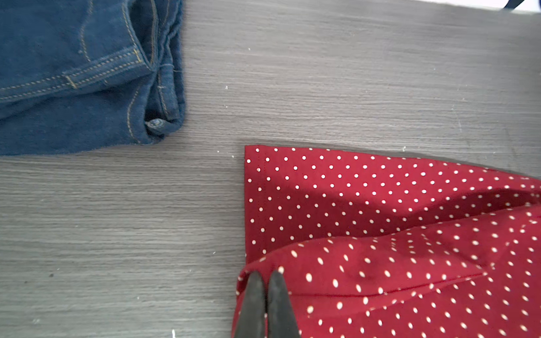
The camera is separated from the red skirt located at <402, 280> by 0.18 metres.
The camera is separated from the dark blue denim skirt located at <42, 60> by 0.16 metres.
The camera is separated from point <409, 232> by 0.21 metres.
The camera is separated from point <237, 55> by 0.25 metres.
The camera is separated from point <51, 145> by 0.18 metres.
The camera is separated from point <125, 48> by 0.16 metres.
